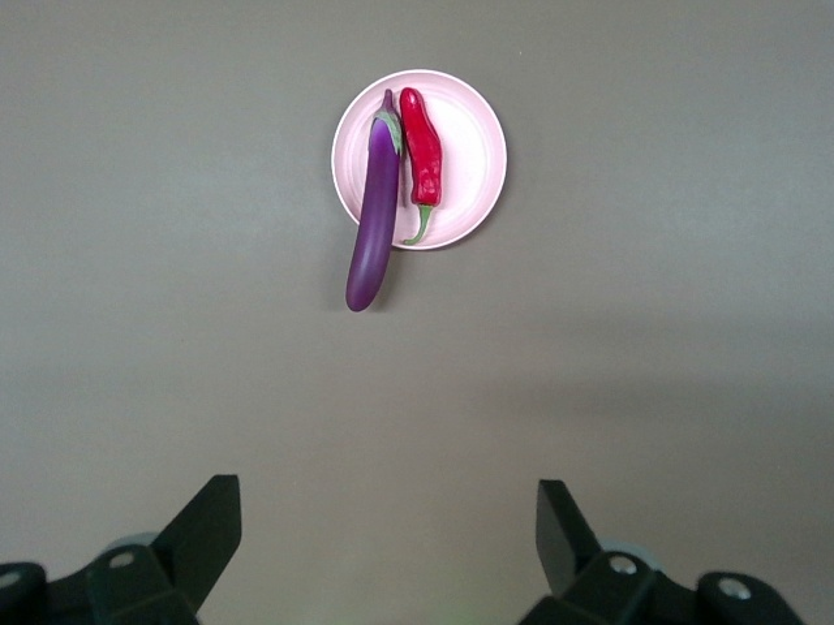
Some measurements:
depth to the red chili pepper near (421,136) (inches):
21.9
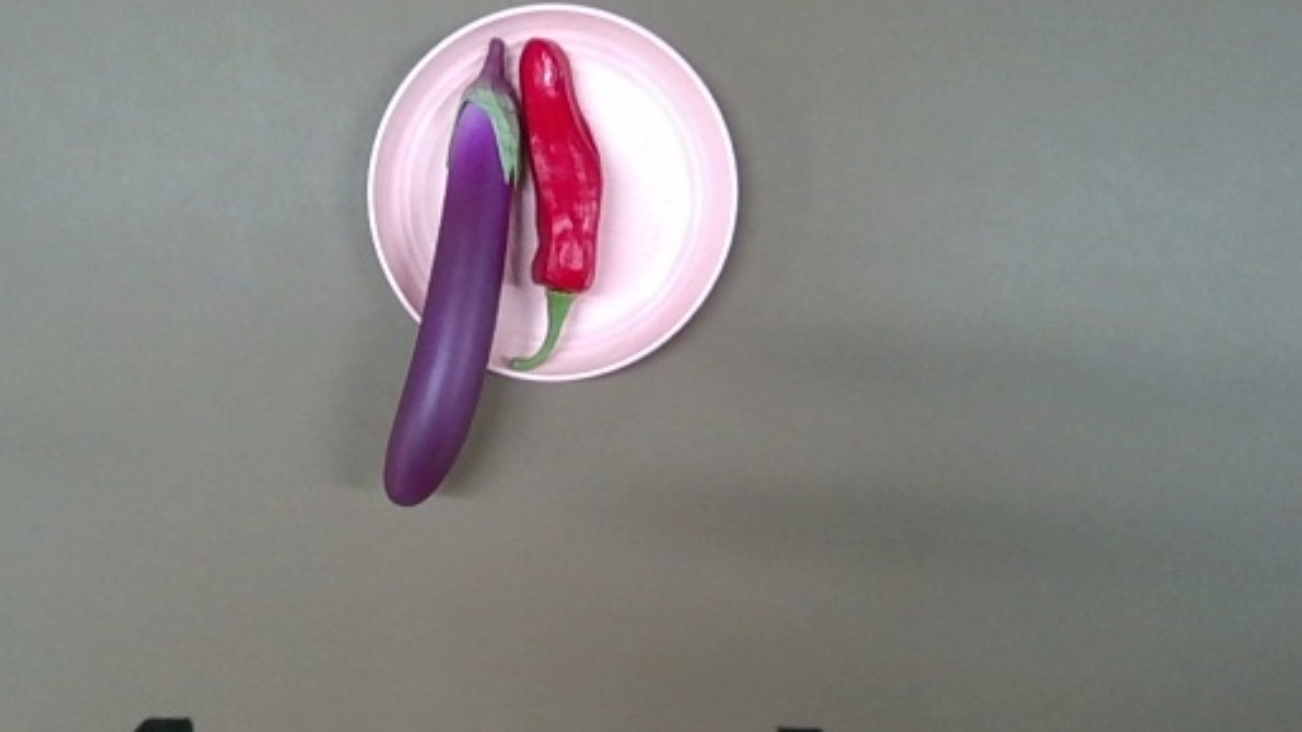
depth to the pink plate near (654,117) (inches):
21.1
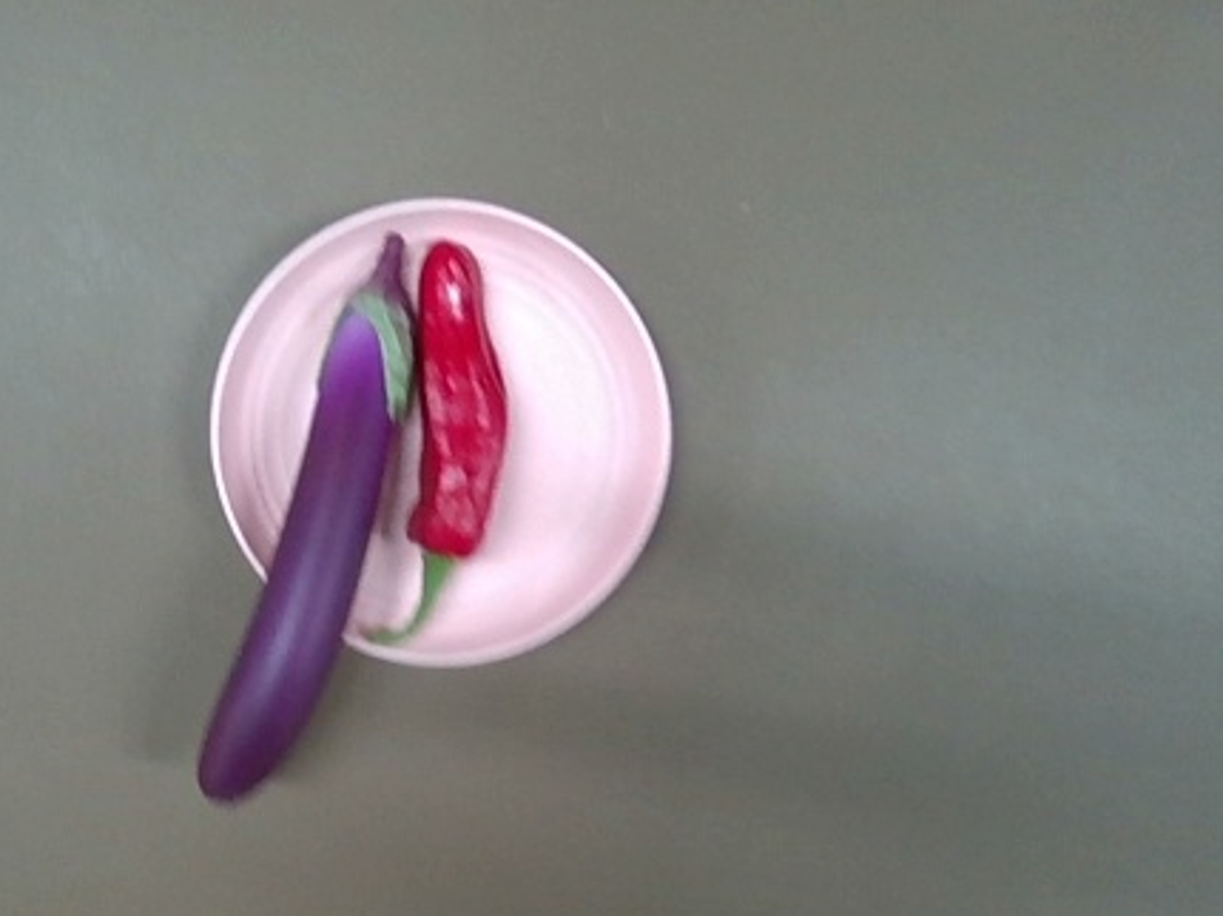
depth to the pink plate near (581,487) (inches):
19.7
